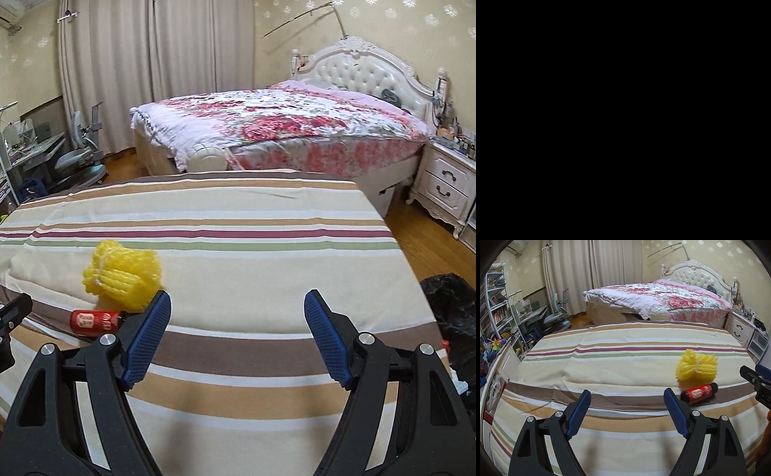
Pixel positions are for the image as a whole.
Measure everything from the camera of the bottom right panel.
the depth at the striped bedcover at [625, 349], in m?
About 0.251 m

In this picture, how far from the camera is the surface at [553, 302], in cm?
About 142.7 cm

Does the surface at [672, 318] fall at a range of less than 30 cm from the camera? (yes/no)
No

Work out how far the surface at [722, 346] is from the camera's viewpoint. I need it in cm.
About 23.8 cm

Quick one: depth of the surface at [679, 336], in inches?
About 10.9 in

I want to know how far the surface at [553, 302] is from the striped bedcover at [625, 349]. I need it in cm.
About 202.2 cm

